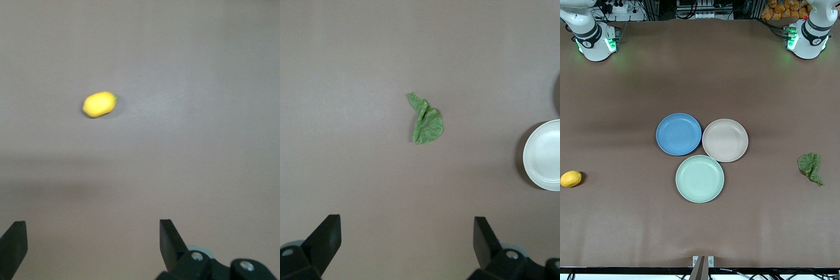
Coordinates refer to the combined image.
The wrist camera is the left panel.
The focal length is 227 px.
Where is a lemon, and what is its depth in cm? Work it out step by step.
Location: (99, 104)
Endpoints: (82, 110), (116, 98)
Size in the image = √((116 − 82)² + (110 − 98)²) = 36 px
Physical size ≈ 9.6 cm
Distance from the camera = focal length × physical size / size in the image = 227 × 9.6 / 36 = 60.5 cm
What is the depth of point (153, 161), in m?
0.627
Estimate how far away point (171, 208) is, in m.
0.635
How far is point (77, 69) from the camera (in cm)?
61.3
